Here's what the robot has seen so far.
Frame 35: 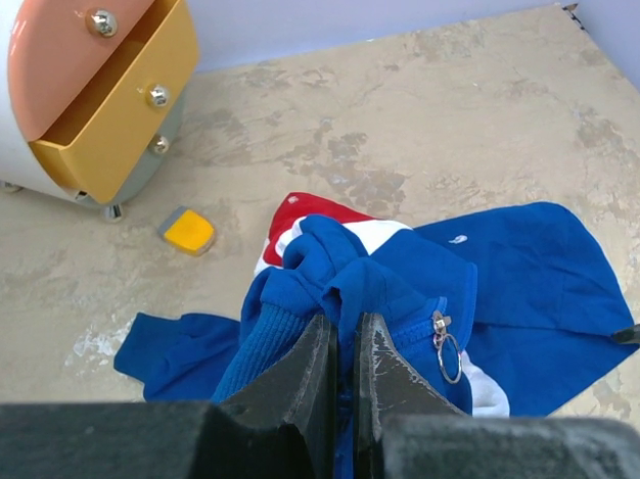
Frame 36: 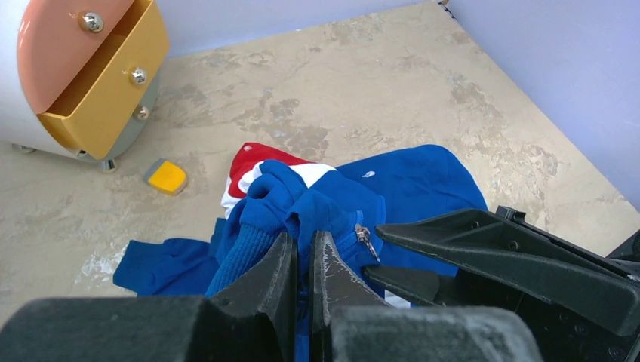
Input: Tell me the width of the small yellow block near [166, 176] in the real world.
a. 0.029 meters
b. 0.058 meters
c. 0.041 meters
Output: b
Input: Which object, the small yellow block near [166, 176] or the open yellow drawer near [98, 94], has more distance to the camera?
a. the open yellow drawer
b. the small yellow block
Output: b
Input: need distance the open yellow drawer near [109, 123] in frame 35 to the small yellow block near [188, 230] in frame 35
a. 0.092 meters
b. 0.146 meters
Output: b
